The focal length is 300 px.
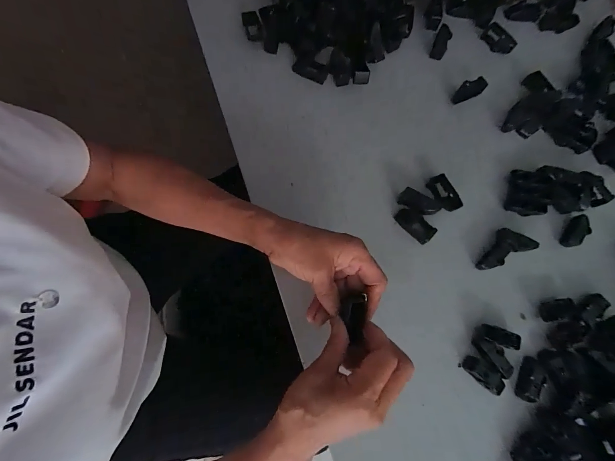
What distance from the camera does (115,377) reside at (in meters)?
0.240

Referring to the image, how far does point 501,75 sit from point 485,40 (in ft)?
0.206

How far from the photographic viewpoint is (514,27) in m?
0.472

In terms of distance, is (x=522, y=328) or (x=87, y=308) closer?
(x=87, y=308)

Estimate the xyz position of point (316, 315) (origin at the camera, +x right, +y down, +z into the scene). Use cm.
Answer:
(0.9, 8.6, 30.5)

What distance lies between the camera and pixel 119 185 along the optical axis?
0.325m

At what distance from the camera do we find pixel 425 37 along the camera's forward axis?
45.5 centimetres

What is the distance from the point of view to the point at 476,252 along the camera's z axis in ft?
1.221

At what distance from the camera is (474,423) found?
32.2 centimetres

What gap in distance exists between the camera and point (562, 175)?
0.395 m

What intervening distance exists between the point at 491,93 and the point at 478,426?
0.431 metres

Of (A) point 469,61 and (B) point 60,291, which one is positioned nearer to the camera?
(B) point 60,291

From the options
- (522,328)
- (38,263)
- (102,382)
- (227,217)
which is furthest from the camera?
(522,328)

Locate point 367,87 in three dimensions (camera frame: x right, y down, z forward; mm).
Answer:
(85, -203, 430)

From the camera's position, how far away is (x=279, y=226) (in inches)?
11.28

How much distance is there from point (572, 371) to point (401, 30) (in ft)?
1.587

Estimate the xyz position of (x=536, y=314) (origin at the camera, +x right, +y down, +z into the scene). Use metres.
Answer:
(0.272, 0.100, 0.361)

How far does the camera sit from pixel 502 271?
1.208ft

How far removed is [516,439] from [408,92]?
17.30 inches

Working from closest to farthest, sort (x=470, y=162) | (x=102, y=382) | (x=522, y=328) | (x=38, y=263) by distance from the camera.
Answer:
1. (x=38, y=263)
2. (x=102, y=382)
3. (x=522, y=328)
4. (x=470, y=162)

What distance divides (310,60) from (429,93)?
179 millimetres

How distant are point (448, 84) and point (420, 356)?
37.6cm

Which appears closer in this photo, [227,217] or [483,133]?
[227,217]
